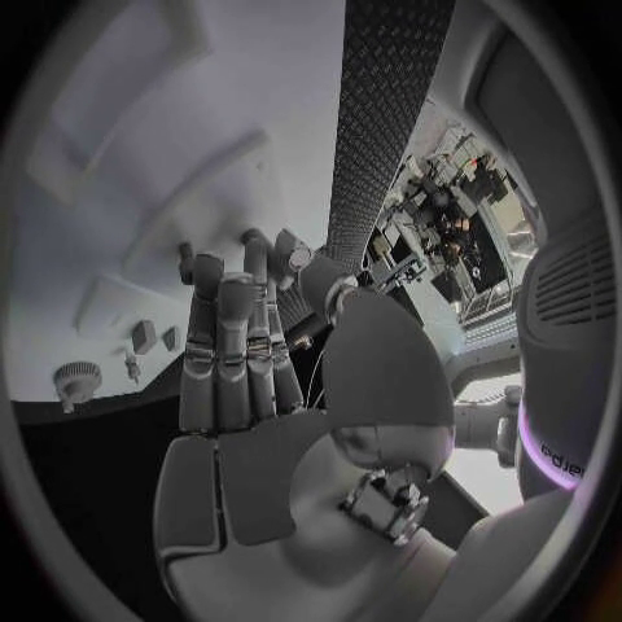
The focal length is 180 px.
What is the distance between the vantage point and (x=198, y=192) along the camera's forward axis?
2.89 inches

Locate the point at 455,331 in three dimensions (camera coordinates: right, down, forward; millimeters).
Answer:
(2785, 350, 2590)

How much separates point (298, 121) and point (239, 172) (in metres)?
0.042

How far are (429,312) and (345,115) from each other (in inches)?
135.35

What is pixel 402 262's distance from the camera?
1.165m

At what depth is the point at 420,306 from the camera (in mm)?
2773

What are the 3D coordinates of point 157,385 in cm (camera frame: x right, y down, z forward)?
(-29.7, 12.2, 25.2)

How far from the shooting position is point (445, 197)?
5.158ft

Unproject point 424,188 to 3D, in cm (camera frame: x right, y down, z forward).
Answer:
(145.0, -119.8, 169.3)

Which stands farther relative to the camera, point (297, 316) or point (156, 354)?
point (297, 316)

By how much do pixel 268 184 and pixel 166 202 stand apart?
0.064 metres

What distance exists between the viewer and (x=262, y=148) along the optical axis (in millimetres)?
78

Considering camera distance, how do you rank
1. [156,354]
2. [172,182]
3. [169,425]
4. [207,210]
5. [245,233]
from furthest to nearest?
1. [169,425]
2. [156,354]
3. [245,233]
4. [207,210]
5. [172,182]

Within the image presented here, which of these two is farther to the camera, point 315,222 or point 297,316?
point 297,316

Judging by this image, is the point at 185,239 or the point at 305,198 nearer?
the point at 185,239

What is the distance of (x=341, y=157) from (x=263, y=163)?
0.241ft

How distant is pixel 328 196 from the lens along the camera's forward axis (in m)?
0.154

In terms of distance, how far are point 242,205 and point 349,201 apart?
0.431ft

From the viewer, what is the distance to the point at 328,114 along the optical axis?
0.082 meters

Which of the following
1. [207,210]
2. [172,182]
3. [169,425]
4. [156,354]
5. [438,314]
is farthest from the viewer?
[438,314]

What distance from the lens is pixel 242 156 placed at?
74 millimetres

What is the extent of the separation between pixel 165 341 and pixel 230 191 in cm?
14.2

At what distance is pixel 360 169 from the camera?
147 mm
